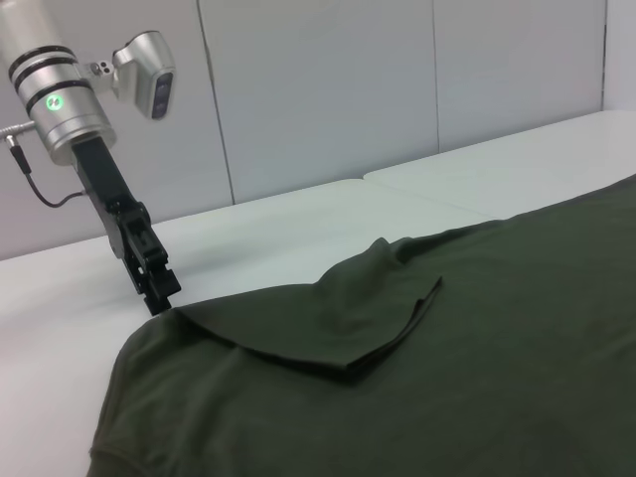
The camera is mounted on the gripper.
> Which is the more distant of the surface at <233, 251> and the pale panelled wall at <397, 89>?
pale panelled wall at <397, 89>
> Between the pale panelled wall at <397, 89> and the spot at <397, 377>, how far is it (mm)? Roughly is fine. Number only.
700
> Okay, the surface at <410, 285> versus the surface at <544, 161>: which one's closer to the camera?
surface at <410, 285>
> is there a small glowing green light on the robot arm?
yes, there is
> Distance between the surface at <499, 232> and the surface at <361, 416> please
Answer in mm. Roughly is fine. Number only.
352
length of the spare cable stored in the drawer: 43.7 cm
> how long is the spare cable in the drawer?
43.7 cm
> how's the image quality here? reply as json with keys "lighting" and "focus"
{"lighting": "bright and fairly even", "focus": "slightly soft"}
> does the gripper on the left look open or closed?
it looks closed, with its fingers together at the edge of the fabric.
